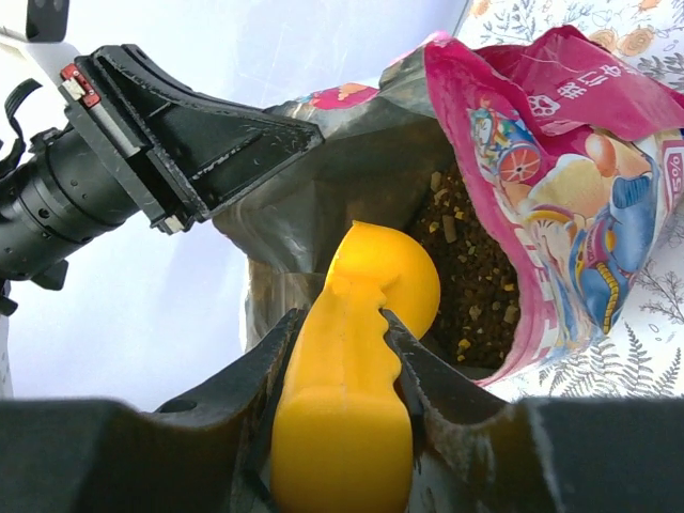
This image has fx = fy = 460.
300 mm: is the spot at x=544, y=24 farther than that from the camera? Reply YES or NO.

YES

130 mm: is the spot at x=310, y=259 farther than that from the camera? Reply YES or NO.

YES

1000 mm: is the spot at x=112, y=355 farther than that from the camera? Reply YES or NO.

NO

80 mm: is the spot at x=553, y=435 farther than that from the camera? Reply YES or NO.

NO

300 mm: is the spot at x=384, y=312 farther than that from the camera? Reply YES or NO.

NO

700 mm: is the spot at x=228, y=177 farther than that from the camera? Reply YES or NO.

NO

